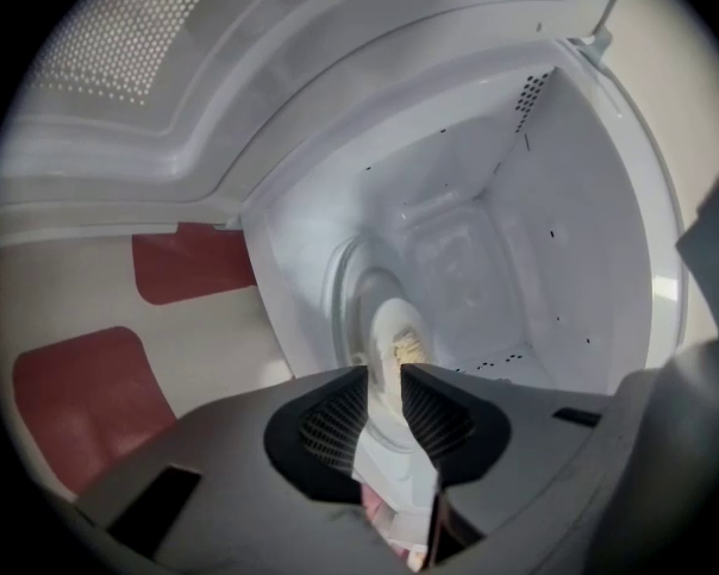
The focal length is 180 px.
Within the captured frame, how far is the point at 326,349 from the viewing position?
108mm

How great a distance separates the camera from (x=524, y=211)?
0.144 meters

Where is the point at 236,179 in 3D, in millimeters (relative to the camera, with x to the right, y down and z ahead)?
(-58, -49, 67)

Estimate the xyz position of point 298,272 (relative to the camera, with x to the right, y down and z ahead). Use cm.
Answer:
(-3.8, -0.9, 10.8)

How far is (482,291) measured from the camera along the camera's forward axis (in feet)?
0.879

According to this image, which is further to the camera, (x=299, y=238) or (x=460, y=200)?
(x=460, y=200)

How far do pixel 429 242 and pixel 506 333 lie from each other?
219 mm

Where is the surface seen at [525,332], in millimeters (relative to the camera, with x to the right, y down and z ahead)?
(286, 83, 236)

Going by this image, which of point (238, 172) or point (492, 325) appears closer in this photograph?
point (238, 172)

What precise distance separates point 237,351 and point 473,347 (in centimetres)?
35.4

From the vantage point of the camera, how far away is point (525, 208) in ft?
0.456

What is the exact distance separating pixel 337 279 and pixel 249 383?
93 millimetres

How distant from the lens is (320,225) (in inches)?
5.08

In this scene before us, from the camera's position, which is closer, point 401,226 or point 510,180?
point 510,180

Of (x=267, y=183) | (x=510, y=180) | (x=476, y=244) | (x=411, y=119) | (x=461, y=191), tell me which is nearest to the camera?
(x=411, y=119)

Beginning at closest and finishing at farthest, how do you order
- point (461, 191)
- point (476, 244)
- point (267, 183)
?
point (267, 183), point (461, 191), point (476, 244)

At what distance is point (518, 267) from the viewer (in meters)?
0.211

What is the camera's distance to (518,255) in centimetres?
20.1

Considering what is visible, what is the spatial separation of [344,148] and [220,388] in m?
0.144

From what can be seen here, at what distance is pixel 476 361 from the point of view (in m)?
0.286

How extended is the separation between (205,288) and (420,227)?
298 mm

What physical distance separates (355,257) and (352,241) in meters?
0.019

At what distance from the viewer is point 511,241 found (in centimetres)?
20.5
